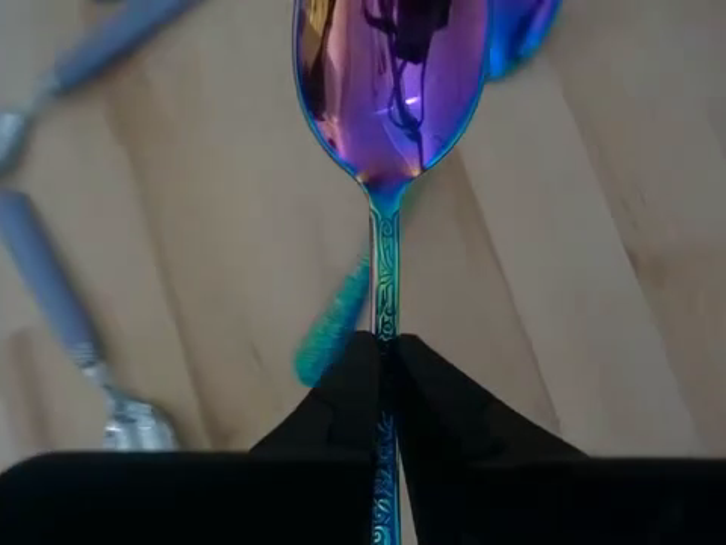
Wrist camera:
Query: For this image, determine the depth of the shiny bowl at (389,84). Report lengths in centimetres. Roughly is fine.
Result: Approximately 10 centimetres.
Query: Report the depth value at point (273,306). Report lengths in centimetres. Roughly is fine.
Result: Approximately 21 centimetres.
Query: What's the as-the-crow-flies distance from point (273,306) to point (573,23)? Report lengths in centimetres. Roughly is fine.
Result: Approximately 17 centimetres.
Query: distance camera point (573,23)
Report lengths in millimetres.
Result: Approximately 202 millimetres.
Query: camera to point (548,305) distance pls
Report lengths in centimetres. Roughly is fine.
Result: Approximately 19 centimetres.
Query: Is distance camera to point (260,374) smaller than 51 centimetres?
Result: Yes.
